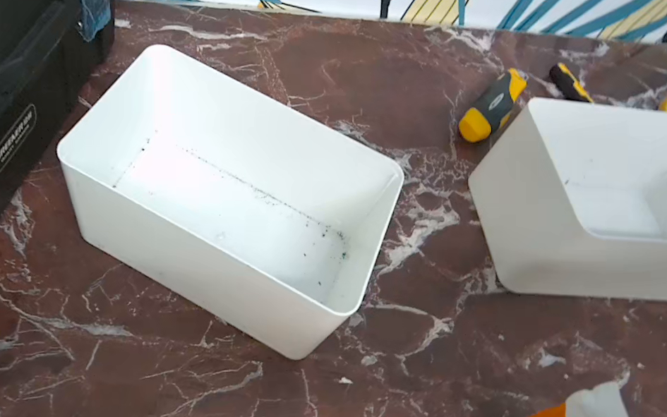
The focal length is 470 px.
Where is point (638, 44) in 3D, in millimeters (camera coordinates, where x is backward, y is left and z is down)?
(-776, -393, -203)

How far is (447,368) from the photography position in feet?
1.31

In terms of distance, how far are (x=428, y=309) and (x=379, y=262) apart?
0.175 ft

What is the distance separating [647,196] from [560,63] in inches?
6.96

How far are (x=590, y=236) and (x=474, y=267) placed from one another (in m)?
0.10

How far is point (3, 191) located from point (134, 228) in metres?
0.12

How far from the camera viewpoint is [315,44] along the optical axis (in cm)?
56.4

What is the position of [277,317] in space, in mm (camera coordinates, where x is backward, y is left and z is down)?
(-310, 39, 68)

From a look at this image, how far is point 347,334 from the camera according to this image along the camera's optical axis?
384 millimetres

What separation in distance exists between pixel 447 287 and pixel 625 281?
0.472 ft

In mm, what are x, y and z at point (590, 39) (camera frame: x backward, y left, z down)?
(-750, -325, -208)

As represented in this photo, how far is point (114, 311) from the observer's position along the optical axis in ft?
1.06

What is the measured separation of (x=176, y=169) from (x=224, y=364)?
17.0 cm

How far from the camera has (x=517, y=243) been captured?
0.45 meters

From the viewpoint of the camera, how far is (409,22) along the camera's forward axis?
25.24 inches

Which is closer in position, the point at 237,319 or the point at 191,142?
the point at 237,319

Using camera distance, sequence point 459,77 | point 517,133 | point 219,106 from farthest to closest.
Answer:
point 459,77 > point 517,133 > point 219,106

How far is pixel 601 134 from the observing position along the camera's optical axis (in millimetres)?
509

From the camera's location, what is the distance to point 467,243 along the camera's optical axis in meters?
0.48

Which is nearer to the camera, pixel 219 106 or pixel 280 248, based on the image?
pixel 219 106

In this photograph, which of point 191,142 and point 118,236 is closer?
point 118,236

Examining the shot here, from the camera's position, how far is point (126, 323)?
1.057ft

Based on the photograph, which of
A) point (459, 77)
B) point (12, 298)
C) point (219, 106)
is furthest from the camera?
point (459, 77)
